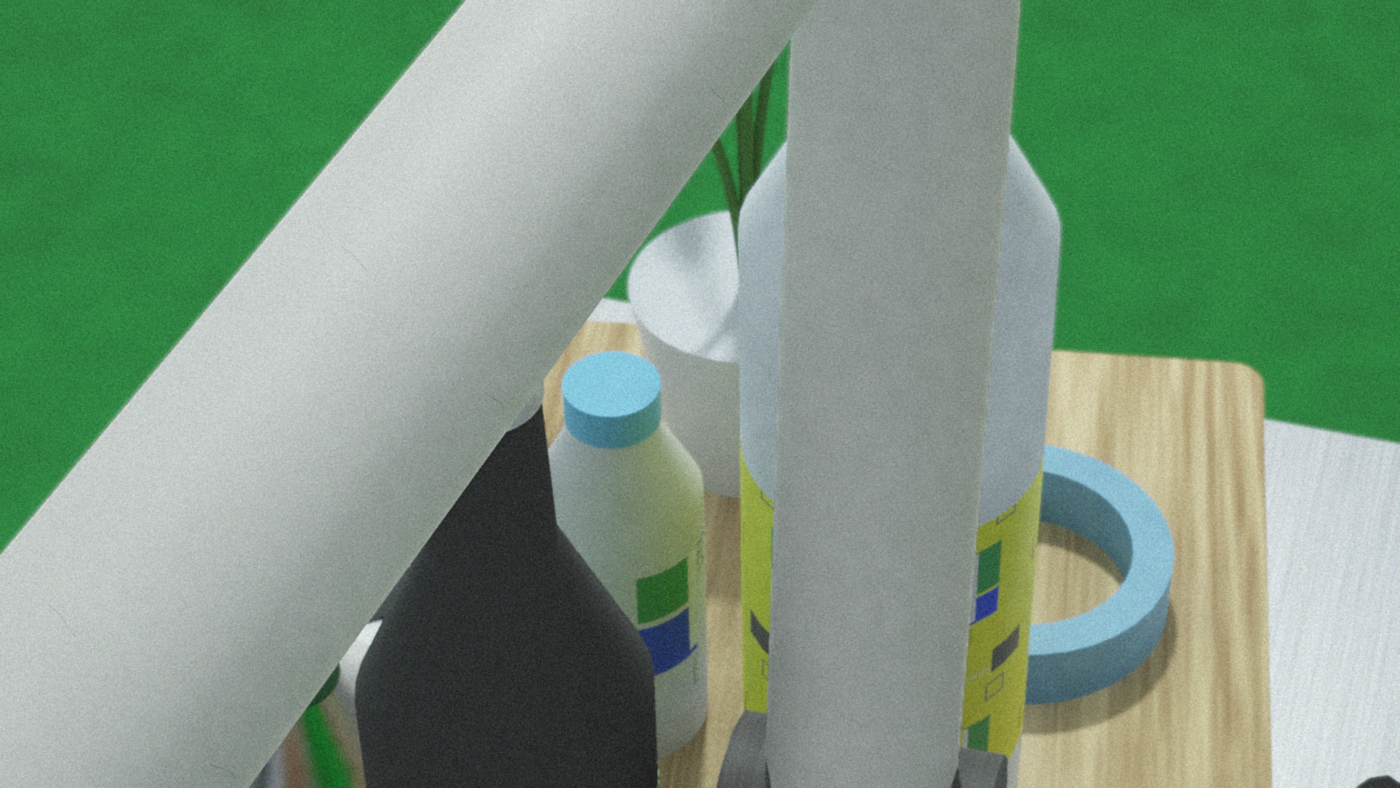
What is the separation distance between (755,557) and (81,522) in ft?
1.576

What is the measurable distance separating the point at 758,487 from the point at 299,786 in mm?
158

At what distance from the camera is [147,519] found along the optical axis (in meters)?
0.423

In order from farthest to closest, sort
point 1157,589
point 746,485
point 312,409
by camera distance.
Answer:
point 1157,589 → point 746,485 → point 312,409

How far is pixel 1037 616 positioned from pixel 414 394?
2.038 ft

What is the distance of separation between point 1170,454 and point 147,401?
709 millimetres

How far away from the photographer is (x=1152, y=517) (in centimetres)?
104.7

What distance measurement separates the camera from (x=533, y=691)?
73.7cm

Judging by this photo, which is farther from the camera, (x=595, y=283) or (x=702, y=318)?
(x=702, y=318)

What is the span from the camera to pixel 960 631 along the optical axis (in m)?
0.727

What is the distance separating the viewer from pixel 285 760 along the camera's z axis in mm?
877

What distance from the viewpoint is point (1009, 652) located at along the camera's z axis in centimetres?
90.7

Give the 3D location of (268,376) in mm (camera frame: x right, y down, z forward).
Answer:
(-62, -3, 441)

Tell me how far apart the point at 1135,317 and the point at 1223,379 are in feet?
3.753

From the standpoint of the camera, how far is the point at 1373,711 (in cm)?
101.1

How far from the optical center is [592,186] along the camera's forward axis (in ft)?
1.581

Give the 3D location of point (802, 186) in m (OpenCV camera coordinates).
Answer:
(0.022, -0.045, 0.659)

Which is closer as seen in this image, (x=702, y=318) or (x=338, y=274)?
(x=338, y=274)

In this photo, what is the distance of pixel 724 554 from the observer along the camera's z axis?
107.1cm

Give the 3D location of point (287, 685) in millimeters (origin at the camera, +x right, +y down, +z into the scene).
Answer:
(-58, 41, 430)

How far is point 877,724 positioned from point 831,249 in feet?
0.428

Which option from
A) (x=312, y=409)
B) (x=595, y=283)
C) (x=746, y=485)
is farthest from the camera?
(x=746, y=485)

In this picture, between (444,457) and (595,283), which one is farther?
(595,283)
